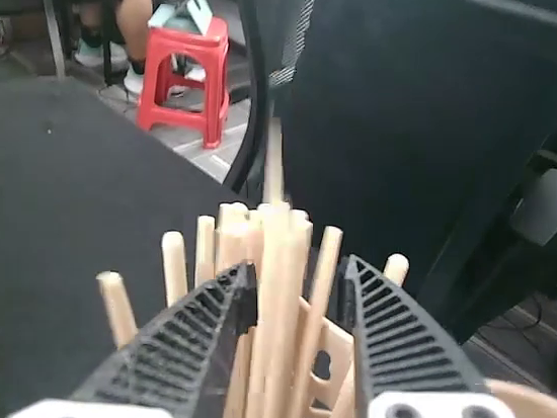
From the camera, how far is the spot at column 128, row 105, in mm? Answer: Close to 1611 millimetres.
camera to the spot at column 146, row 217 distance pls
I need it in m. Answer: Roughly 0.404 metres from the viewpoint.
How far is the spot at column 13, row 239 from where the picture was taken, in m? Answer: About 0.364 metres from the camera.
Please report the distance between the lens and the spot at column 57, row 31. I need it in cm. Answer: Estimated at 151.8 centimetres.
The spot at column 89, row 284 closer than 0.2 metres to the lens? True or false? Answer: False
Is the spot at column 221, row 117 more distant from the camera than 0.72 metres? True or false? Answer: True
